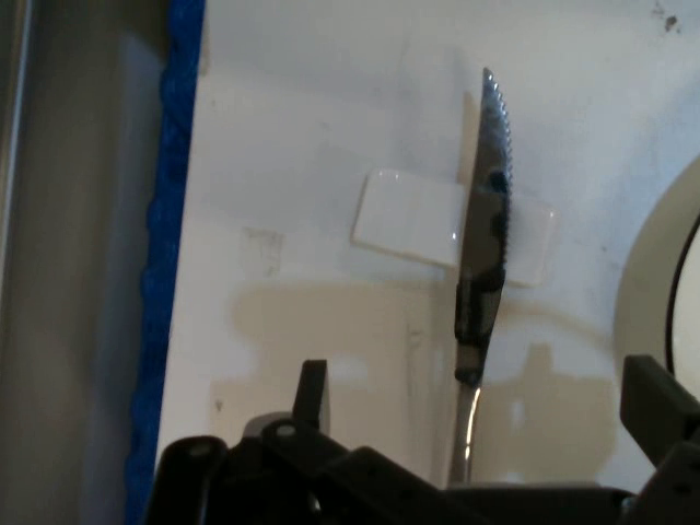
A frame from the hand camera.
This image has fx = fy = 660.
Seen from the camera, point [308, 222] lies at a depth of 11.2 inches.
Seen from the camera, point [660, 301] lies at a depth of 10.2 inches.
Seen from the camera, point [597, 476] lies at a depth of 10.4 inches.
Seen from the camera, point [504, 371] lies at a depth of 10.6 inches.
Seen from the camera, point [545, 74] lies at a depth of 10.5 inches.
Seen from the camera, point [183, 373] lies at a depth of 11.6 inches.
